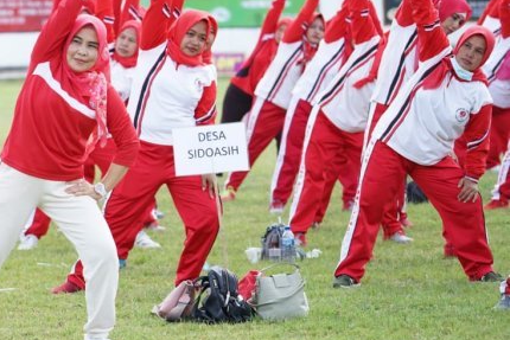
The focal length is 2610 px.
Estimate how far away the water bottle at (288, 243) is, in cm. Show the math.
Edges: (288, 226), (290, 262)
Real span: about 30.2 cm
Span in the image = sqrt((290 - 288)^2 + (262 - 226)^2) = 36 px
Depth = focal length * real span / span in the image = 2610 * 30.2 / 36 = 2189.5 cm
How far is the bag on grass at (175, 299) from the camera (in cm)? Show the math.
Edges: (158, 317), (195, 280)
Real span: about 34.6 cm
Span in the image = sqrt((195 - 158)^2 + (317 - 280)^2) = 52 px
Depth = focal length * real span / span in the image = 2610 * 34.6 / 52 = 1736.7 cm
